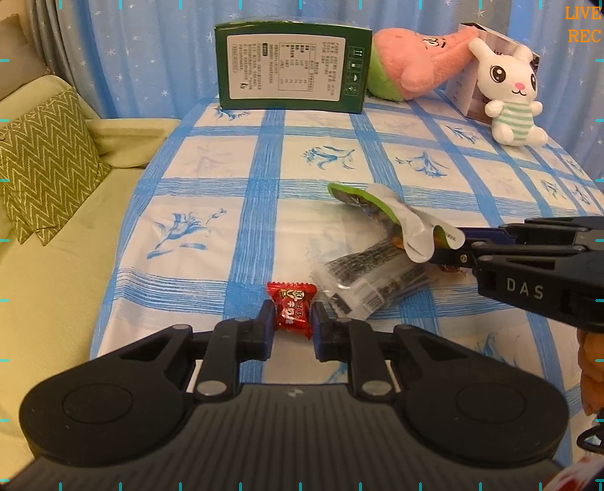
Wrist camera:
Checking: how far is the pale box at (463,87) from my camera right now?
411 millimeters
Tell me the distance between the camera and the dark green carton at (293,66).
316 millimeters
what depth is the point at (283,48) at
297 millimeters
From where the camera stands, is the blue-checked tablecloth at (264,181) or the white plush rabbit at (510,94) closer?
the blue-checked tablecloth
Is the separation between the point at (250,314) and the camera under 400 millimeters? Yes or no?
yes
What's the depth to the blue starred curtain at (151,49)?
679 millimeters
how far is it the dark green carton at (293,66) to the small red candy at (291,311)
310 millimeters
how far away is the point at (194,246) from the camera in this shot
202 millimeters
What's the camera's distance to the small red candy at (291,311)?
148 millimeters
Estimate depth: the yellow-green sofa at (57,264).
564 millimeters
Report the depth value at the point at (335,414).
52 millimeters
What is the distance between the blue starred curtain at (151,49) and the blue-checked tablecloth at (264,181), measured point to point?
832 millimeters
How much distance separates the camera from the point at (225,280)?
186 millimeters
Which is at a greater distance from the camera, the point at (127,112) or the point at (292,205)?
the point at (127,112)
